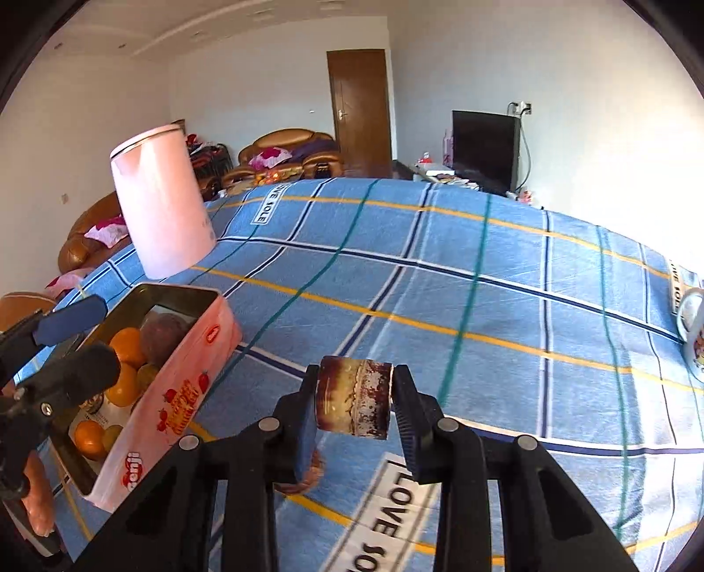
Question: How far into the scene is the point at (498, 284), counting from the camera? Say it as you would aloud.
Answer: twenty-four centimetres

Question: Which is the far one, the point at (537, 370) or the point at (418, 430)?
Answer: the point at (537, 370)

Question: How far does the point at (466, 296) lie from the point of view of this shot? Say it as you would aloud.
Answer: twenty-four centimetres

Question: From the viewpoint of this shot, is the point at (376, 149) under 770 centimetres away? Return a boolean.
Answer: true

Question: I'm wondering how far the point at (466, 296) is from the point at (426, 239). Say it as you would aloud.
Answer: eight centimetres

